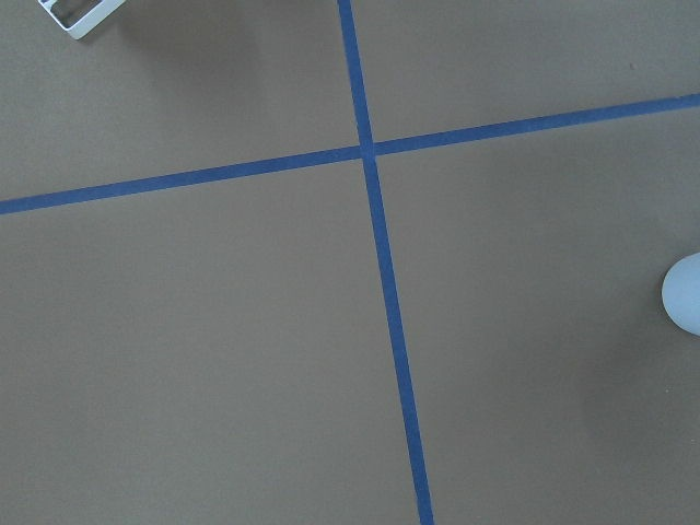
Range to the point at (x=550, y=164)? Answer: Maybe 37.6 cm.
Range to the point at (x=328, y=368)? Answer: Maybe 37.1 cm.
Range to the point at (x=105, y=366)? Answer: Maybe 37.3 cm.
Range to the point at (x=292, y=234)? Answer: Maybe 37.6 cm.
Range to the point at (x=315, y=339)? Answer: Maybe 37.2 cm.
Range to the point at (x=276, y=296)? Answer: Maybe 37.4 cm.
